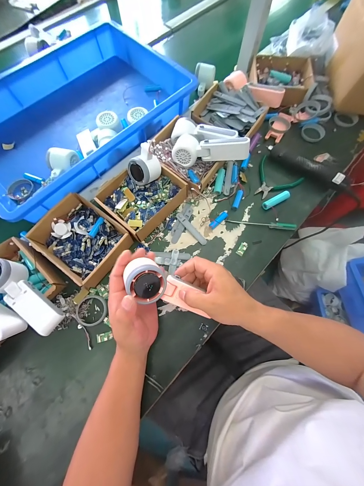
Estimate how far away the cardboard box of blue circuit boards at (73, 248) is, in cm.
40.4
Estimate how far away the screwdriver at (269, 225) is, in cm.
43.1
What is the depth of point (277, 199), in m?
0.436
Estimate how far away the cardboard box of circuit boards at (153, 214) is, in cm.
43.1
